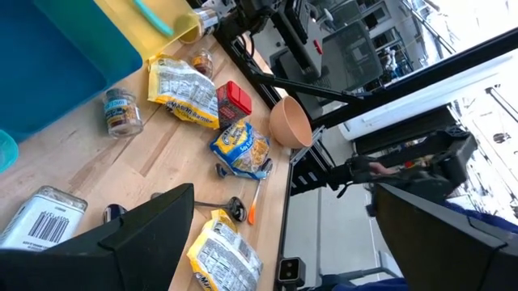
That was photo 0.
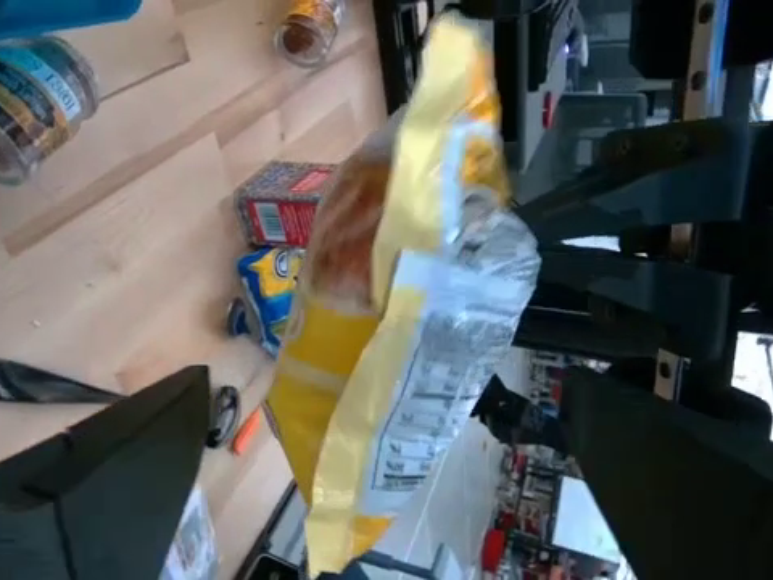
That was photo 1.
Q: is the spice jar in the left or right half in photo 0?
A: left
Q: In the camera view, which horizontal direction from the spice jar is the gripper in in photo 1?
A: right
